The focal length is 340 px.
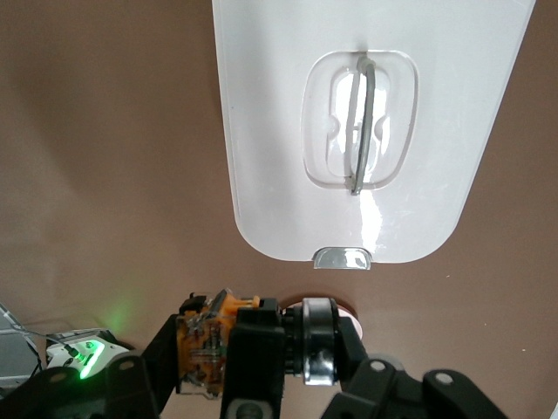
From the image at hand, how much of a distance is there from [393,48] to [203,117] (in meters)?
0.28

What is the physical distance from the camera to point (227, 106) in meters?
0.29

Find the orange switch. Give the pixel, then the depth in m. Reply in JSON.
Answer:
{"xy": [205, 347], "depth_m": 0.132}

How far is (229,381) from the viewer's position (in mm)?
126

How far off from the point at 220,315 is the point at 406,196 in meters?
0.25

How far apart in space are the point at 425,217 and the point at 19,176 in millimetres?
590

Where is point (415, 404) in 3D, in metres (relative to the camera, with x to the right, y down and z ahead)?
(0.041, 0.058, 0.102)

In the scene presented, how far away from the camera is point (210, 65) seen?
0.42m

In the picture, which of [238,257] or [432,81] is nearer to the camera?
[432,81]

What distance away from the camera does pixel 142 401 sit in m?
0.09

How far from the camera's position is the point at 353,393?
0.313 feet

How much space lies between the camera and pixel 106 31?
15.90 inches

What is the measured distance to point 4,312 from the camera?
71.9 cm

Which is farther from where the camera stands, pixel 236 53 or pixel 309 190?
pixel 309 190

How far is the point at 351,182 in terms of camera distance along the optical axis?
12.75 inches

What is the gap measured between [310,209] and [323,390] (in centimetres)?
59.7

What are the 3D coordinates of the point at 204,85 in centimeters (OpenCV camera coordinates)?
(-10.0, -16.5, 43.3)

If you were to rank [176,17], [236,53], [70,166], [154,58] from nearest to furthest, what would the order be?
[236,53]
[176,17]
[154,58]
[70,166]
